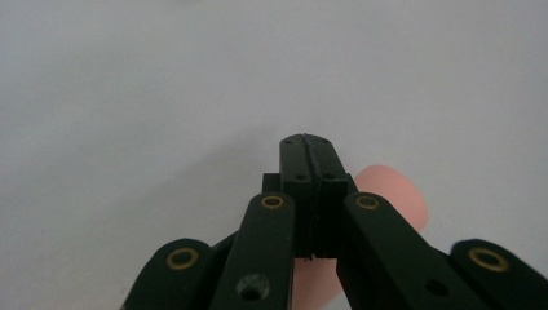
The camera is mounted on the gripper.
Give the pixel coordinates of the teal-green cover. can't see any teal-green cover
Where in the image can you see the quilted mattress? not in frame
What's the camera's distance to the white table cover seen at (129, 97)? 12 centimetres
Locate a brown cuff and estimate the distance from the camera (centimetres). no brown cuff in this image
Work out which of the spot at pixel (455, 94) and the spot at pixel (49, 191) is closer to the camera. the spot at pixel (49, 191)
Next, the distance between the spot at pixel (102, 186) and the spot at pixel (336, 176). 9 centimetres
